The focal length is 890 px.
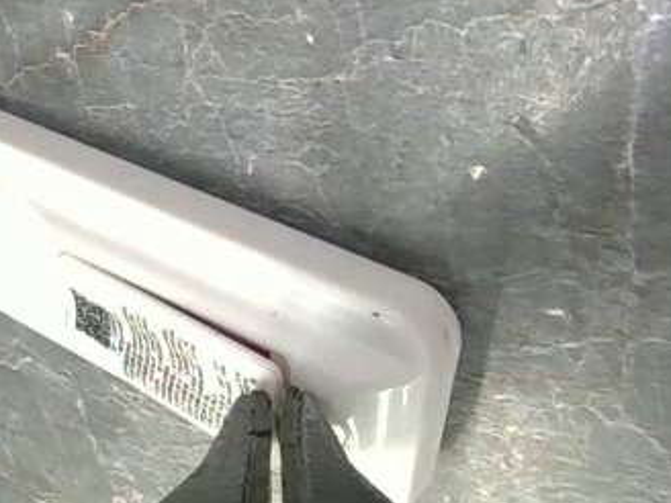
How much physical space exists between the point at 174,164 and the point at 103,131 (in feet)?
0.062

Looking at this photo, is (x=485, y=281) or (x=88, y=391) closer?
(x=485, y=281)

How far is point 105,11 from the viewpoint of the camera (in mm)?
164

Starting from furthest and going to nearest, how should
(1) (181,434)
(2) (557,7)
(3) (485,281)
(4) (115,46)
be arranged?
(1) (181,434)
(4) (115,46)
(3) (485,281)
(2) (557,7)

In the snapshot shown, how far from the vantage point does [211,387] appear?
15.9 cm

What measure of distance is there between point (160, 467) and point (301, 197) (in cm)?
10.4

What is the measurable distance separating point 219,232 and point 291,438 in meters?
0.050

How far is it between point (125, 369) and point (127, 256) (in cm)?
2.4

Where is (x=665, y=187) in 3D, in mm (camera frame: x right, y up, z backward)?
(45, 9, -124)

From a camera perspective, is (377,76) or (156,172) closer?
(377,76)

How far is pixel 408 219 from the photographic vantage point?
0.150m

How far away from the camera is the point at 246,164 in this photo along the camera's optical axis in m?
0.163

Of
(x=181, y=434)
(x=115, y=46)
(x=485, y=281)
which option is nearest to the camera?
(x=485, y=281)

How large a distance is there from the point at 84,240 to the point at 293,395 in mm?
56

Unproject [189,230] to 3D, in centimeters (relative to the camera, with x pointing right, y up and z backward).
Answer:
(-2.7, 0.4, -15.9)

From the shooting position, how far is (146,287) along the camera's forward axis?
0.538 feet

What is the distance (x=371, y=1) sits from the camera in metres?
0.135

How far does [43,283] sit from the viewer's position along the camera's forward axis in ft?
0.591

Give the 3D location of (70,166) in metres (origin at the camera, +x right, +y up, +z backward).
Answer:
(-0.053, 0.017, -0.176)

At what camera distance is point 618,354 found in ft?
0.458

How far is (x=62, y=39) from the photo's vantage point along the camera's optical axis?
17.4 centimetres

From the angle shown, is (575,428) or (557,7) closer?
(557,7)

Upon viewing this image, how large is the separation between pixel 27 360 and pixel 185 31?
0.124 metres
